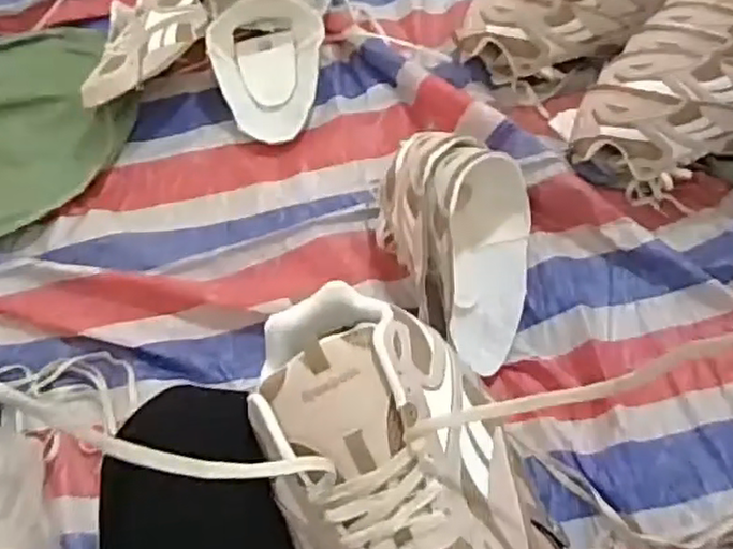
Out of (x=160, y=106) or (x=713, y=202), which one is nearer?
(x=713, y=202)

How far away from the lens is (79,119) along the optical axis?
3.486 ft

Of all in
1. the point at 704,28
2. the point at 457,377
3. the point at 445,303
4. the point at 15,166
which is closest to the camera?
the point at 457,377

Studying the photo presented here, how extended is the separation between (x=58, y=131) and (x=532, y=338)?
70.3 centimetres

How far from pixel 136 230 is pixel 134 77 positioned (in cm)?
20.3

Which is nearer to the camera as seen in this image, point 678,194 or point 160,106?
point 678,194

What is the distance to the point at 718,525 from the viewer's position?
0.774m

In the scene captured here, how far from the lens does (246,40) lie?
1.116 m

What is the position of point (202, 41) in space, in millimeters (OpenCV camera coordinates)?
(-235, -338, 1073)

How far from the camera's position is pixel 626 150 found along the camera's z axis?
89.0 cm

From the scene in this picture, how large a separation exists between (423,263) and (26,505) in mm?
483

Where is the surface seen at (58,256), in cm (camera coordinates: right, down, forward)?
(-39.8, -2.5, 99.6)

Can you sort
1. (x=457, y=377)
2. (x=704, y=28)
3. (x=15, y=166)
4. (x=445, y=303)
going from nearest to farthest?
(x=457, y=377) → (x=445, y=303) → (x=704, y=28) → (x=15, y=166)

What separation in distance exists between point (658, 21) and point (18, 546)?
0.959 metres

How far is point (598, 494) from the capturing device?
31.34 inches

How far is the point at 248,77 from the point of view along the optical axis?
1.080m

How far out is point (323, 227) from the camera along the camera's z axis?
38.81 inches

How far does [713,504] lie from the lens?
78.5cm

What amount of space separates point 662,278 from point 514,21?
38.0cm

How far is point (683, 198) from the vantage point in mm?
954

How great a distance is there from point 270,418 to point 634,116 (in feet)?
2.028

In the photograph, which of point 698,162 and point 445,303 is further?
point 698,162

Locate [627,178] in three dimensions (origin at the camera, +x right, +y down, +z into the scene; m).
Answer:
(0.328, -0.121, 0.925)
